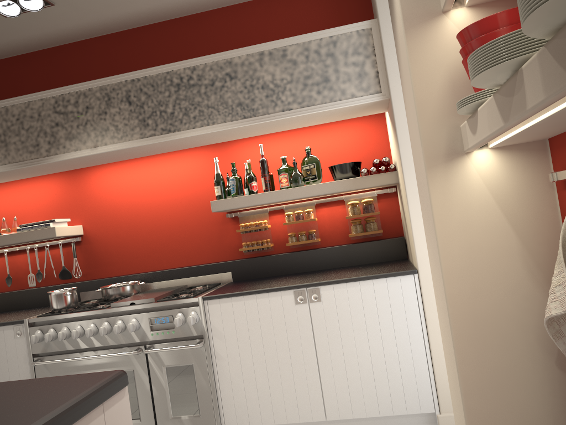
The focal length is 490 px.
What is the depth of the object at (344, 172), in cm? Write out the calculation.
Opposite edges: (328, 168), (361, 163)
True size: about 24.9 cm
Apparent size = sqrt((361 - 328)^2 + (168 - 163)^2) = 33 px
Depth = focal length * true size / apparent size = 490 * 24.9 / 33 = 369.7 cm
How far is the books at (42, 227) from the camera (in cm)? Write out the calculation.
Opposite edges: (16, 229), (67, 223)
True size: about 42.2 cm
Apparent size = sqrt((67 - 16)^2 + (229 - 223)^2) = 51 px
Depth = focal length * true size / apparent size = 490 * 42.2 / 51 = 405.5 cm
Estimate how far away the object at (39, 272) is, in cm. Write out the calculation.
Opposite edges: (35, 246), (39, 282)
True size: about 31.6 cm
Apparent size = sqrt((39 - 35)^2 + (282 - 246)^2) = 36 px
Depth = focal length * true size / apparent size = 490 * 31.6 / 36 = 430.1 cm
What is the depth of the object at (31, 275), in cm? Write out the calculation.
Opposite edges: (28, 248), (28, 285)
True size: about 32.8 cm
Apparent size = 285 - 248 = 37 px
Depth = focal length * true size / apparent size = 490 * 32.8 / 37 = 434.4 cm
